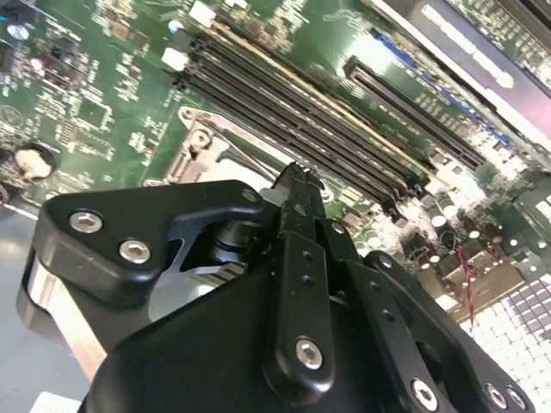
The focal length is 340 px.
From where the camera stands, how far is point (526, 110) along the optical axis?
0.341 ft

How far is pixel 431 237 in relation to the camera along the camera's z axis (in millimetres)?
226

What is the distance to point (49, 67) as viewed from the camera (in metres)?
0.16

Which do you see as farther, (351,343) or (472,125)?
(472,125)

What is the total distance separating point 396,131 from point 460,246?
84 mm

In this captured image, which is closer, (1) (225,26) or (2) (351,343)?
(2) (351,343)

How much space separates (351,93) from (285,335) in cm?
14.2

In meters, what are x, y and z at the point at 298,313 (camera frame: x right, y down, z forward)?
(0.005, 0.022, 0.071)

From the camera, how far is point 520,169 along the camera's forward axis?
0.19m

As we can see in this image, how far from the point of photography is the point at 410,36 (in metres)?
0.10

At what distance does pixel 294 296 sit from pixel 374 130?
13.4 centimetres

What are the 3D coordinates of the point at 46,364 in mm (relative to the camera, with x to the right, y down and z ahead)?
(-118, 83, 175)

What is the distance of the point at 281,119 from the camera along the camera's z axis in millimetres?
180

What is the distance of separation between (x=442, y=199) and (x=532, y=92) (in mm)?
114

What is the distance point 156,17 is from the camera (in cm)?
15.8

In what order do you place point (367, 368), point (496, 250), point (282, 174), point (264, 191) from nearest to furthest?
point (367, 368) → point (264, 191) → point (282, 174) → point (496, 250)

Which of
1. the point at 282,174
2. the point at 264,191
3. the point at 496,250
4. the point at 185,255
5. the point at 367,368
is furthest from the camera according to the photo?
the point at 496,250

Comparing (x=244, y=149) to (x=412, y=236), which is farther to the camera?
(x=412, y=236)

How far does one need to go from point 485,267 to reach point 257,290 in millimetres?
197

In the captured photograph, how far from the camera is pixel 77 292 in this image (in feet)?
0.22

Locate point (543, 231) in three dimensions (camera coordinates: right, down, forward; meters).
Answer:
(0.147, 0.015, 0.184)

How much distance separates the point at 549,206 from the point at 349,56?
138mm

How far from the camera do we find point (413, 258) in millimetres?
227
